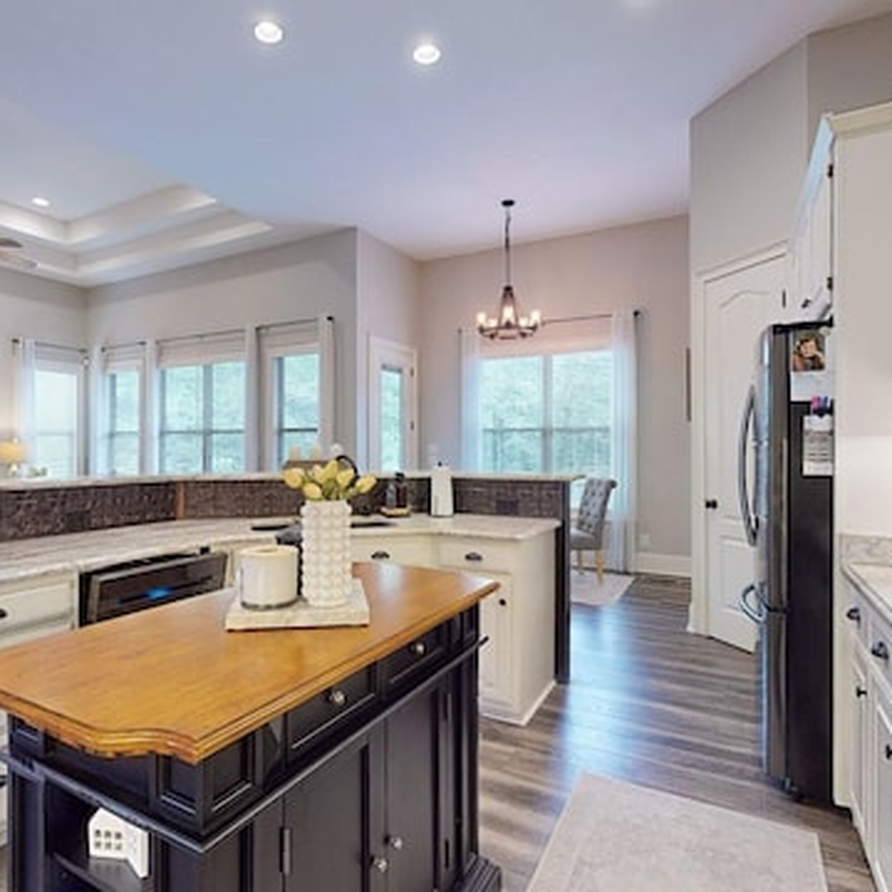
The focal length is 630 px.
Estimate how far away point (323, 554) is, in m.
1.530
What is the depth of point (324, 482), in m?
1.549
